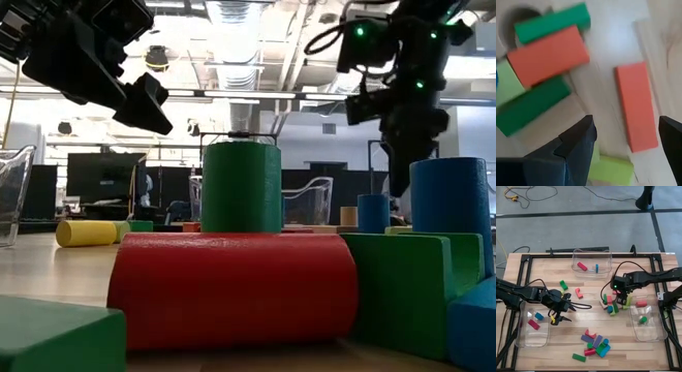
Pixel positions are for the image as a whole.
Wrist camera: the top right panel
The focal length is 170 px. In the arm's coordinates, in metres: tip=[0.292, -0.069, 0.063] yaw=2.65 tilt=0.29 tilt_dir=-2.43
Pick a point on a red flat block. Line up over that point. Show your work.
Red flat block: pixel (637, 105)
Going straight down, the gripper lands at: (615, 106)
Error right in the image ≈ 0.019 m
Error up in the image ≈ 0.002 m
Image right, in the arm's axes = (cos(yaw), sin(yaw)) = (cos(2.65), sin(2.65)) = (-0.882, 0.472)
Image up, in the arm's axes = (-sin(yaw), cos(yaw)) = (-0.472, -0.882)
Move = error right * image right + error up * image up = 0.019 * (-0.882, 0.472) + 0.002 * (-0.472, -0.882) = (-0.018, 0.007) m
Target = tip + move = (0.292, -0.069) + (-0.018, 0.007) = (0.274, -0.062) m
Distance to move = sqrt((-0.018)^2 + 0.007^2) = 0.019 m
Lined up before the move (within 0.02 m)? 0.019 < 0.02, so yes
